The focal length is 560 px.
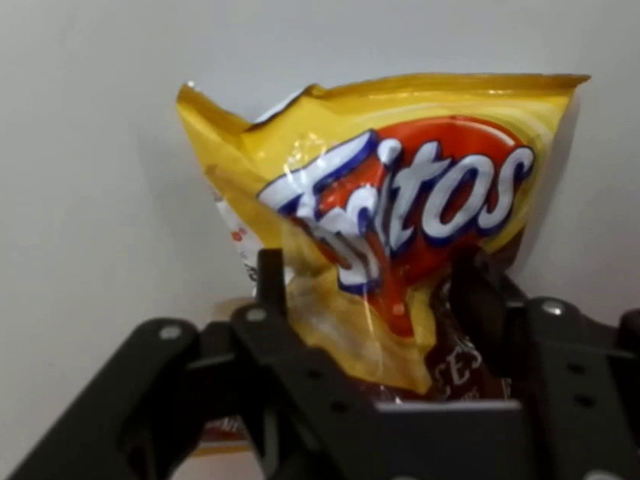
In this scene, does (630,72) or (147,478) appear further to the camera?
(630,72)

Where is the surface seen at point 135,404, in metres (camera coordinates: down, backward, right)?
(0.028, -0.094, -0.031)

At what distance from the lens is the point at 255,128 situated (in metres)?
0.159

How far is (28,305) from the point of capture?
210mm

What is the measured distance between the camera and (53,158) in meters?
0.191

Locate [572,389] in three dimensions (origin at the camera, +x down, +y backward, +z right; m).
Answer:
(0.024, -0.096, 0.040)

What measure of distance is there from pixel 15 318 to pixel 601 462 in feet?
0.675

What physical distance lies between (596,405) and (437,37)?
130 millimetres

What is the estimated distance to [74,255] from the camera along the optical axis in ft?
0.669

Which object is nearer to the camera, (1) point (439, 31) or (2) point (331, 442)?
(2) point (331, 442)

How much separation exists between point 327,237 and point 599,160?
110 millimetres

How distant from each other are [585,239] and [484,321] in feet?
0.291

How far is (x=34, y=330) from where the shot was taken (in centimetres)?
21.4

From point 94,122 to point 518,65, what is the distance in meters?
0.144

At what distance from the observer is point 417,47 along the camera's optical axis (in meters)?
0.186

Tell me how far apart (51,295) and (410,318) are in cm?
13.7

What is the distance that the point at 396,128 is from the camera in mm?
153

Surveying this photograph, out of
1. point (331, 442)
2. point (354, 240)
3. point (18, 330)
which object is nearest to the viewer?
point (331, 442)

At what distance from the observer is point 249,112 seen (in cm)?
18.9

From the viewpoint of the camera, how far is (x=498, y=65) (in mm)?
189

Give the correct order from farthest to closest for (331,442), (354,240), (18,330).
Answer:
(18,330) > (354,240) > (331,442)

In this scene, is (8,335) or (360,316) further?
(8,335)

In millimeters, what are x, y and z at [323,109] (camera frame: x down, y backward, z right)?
(-37, -159, 1)
